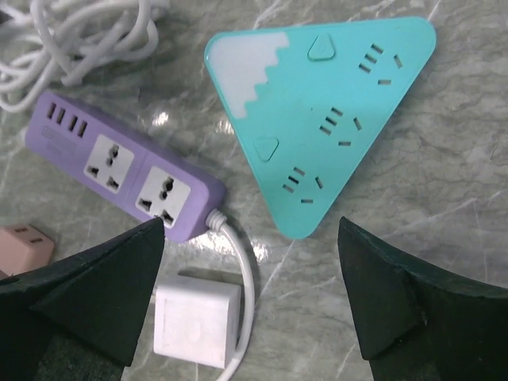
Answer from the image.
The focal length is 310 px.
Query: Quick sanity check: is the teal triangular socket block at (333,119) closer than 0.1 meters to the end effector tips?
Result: Yes
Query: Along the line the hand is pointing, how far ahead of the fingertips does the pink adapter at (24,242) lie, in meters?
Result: Approx. 0.047 meters
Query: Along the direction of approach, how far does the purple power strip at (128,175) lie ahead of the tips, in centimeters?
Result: Approx. 6.8 centimeters
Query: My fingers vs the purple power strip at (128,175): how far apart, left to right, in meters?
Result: Left 0.090 meters
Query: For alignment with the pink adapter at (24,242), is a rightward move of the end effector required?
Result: No
